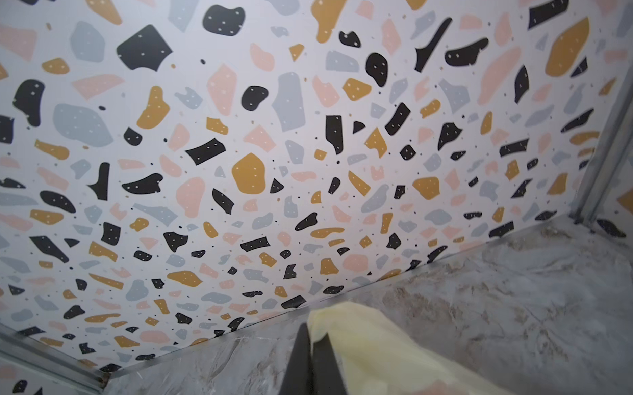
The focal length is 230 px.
Input: What's the z-distance of the spot at 558,313 from the camera, in inches? Format: JSON
Output: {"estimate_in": 14.8}
Input: What's the z-distance of the spot at 221,322 from the camera, in inches? Format: JSON
Output: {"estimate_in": 19.7}
Input: What's the z-distance of the spot at 401,27 from the camera, in inches? Format: JSON
Output: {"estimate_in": 11.9}
